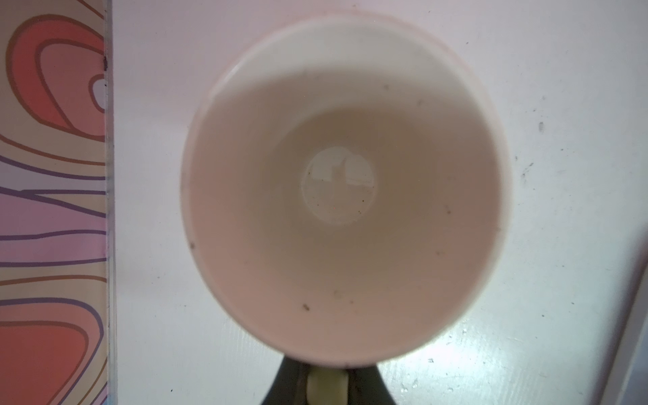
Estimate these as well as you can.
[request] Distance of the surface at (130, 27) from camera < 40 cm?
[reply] Yes.
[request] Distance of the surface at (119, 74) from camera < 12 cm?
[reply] No.
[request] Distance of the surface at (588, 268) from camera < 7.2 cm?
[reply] No.
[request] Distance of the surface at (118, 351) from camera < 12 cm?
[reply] No.
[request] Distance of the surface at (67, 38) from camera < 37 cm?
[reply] Yes.
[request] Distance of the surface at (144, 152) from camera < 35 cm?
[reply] Yes.
